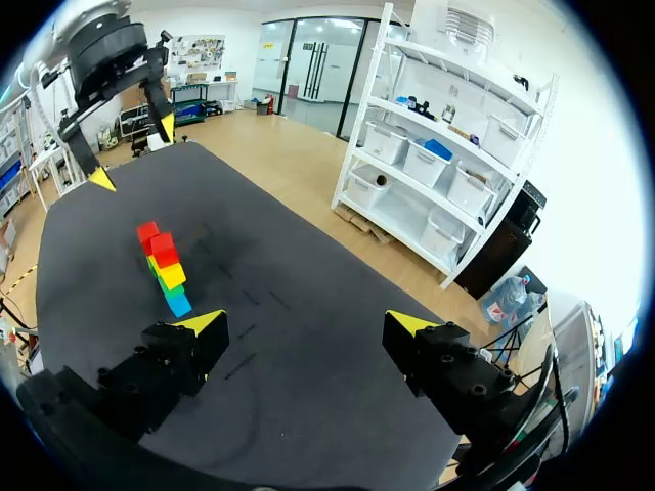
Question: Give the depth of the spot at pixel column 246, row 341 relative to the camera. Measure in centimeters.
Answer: 27.3 centimeters

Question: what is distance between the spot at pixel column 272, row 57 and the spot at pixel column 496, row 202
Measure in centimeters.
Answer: 405.9 centimeters

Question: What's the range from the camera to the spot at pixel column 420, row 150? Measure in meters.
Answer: 1.120 meters

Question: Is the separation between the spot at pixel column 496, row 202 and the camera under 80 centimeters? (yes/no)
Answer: no

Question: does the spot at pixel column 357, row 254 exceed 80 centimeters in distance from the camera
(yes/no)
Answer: yes

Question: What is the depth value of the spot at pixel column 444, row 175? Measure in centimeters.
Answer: 134.9 centimeters

